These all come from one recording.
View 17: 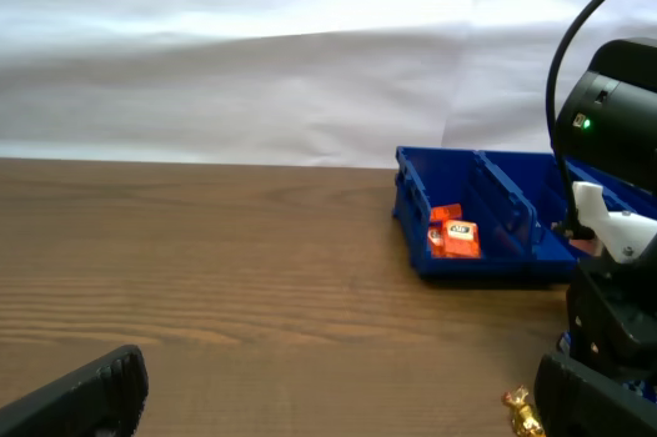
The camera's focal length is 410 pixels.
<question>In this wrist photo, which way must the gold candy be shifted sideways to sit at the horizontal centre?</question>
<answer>Left.</answer>
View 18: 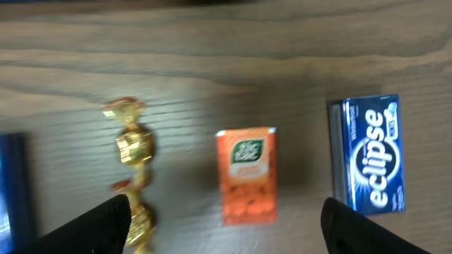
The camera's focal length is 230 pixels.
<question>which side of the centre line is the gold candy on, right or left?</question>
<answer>Left.</answer>
